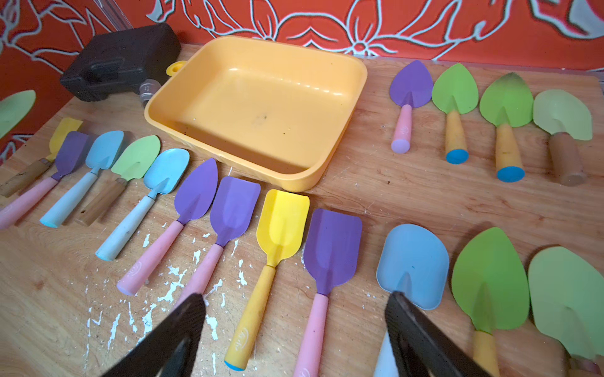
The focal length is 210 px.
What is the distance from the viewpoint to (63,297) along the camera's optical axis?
318 mm

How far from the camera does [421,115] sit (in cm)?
37.3

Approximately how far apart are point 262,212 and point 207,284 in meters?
0.115

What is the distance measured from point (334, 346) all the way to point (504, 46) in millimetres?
563

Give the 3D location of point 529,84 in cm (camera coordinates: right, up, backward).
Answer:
(40.6, 16.1, -36.5)

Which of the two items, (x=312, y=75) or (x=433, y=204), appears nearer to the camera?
(x=433, y=204)

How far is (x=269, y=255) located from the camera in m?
0.292

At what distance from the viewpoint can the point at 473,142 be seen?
333mm

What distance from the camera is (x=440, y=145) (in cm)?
33.9

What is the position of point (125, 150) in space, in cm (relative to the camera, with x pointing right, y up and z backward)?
(-34.7, 6.5, -43.1)

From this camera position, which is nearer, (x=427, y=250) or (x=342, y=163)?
(x=427, y=250)

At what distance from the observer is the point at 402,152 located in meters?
0.317

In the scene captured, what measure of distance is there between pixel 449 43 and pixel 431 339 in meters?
0.539

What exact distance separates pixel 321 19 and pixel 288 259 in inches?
18.91

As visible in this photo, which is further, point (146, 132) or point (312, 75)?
point (146, 132)

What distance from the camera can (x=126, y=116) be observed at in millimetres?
500

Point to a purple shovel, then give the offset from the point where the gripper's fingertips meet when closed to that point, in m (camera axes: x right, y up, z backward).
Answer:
(332, 248), offset (0.049, -0.030, -0.189)

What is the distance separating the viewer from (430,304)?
0.239 m
